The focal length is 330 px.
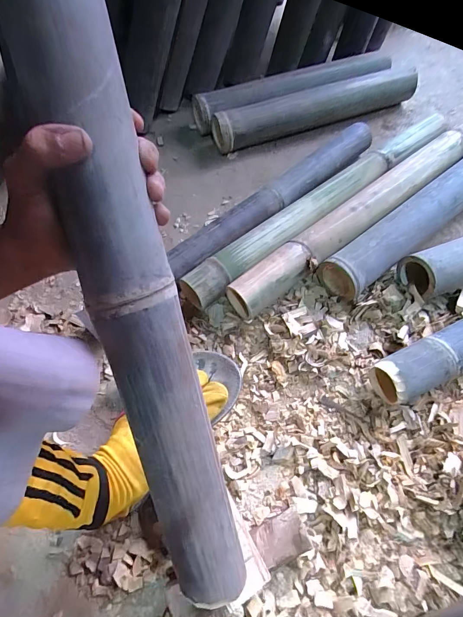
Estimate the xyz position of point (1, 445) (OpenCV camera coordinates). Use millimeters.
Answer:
(-136, 81, 198)

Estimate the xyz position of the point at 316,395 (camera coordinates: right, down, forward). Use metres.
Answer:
(0.122, 0.125, 0.478)

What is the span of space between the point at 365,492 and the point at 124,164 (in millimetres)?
435

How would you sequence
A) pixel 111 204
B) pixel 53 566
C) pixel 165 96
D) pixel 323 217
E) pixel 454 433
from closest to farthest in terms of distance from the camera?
pixel 111 204 < pixel 53 566 < pixel 454 433 < pixel 323 217 < pixel 165 96

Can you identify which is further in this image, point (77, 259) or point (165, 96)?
point (165, 96)

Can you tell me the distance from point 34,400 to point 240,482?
1.030 ft

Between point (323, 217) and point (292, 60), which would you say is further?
point (292, 60)

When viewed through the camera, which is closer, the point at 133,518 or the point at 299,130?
the point at 133,518

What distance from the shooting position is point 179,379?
24.5 centimetres

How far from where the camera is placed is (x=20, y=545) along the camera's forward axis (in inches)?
15.83

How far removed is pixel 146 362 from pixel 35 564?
0.355 meters

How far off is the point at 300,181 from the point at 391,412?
402 millimetres

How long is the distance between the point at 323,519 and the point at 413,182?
534mm

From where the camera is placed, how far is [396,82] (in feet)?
2.200

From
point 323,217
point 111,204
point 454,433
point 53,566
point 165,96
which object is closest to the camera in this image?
point 111,204

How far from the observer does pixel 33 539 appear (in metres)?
0.405

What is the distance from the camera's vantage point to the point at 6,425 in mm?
191

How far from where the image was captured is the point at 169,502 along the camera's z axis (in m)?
0.262

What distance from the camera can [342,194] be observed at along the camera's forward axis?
564mm

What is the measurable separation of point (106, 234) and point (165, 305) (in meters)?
0.060

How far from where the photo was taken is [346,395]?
0.476 metres

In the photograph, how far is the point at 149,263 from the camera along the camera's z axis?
22.5 cm

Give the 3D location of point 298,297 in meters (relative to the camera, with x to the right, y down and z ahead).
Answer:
(0.106, -0.018, 0.528)
